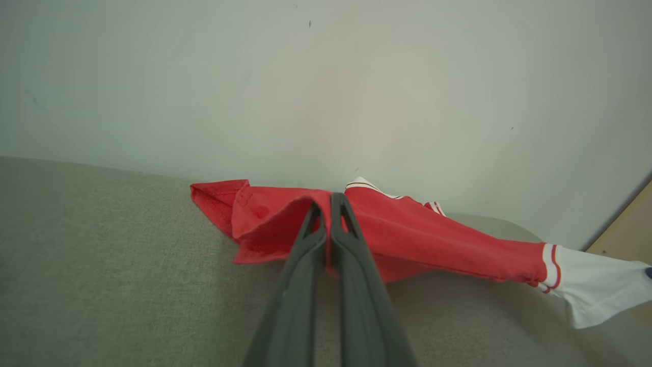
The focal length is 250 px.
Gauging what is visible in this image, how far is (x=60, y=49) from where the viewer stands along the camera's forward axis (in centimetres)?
32.6

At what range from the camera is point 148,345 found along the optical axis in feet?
0.471

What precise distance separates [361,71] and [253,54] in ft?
0.634

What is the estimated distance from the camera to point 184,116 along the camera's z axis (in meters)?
0.415

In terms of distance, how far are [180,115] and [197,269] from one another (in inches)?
12.15

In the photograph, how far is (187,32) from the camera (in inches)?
14.22

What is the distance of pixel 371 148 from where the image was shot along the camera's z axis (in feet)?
1.795

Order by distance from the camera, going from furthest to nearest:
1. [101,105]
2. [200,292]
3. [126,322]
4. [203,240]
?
[101,105] > [203,240] > [200,292] > [126,322]

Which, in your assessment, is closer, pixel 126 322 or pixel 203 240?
pixel 126 322

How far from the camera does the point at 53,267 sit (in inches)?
6.27

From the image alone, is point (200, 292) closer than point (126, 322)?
No

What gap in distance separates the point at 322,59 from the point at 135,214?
359 millimetres

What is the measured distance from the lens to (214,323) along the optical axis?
0.550 ft

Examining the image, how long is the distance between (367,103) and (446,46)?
191mm

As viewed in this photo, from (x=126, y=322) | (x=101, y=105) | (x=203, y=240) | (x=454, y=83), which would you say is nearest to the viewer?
(x=126, y=322)

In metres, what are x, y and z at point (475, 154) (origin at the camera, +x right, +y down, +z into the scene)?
(0.383, -0.053, 0.622)

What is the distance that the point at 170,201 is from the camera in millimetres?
258

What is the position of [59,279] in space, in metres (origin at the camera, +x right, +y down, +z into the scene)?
(-0.174, 0.069, 0.155)

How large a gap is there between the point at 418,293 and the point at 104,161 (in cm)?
51.6

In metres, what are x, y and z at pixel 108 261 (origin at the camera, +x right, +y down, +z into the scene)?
(-0.159, 0.063, 0.178)

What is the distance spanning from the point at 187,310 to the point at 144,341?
0.094ft

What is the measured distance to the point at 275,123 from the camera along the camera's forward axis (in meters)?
0.464

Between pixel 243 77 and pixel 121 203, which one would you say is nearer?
pixel 121 203
